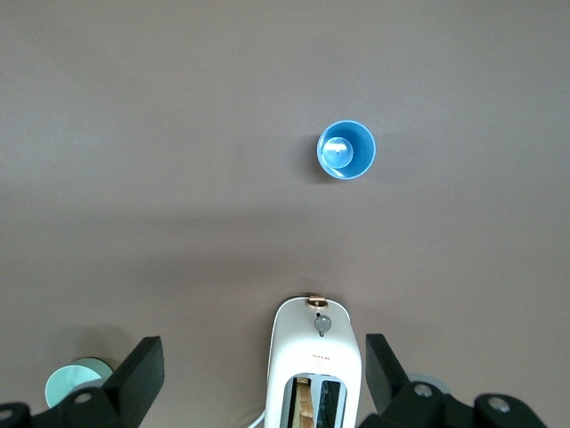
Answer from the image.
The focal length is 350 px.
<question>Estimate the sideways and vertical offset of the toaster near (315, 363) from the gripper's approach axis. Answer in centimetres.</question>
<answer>5.2 centimetres right, 17.7 centimetres down.</answer>
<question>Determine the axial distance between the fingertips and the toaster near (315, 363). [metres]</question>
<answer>0.287 metres.</answer>
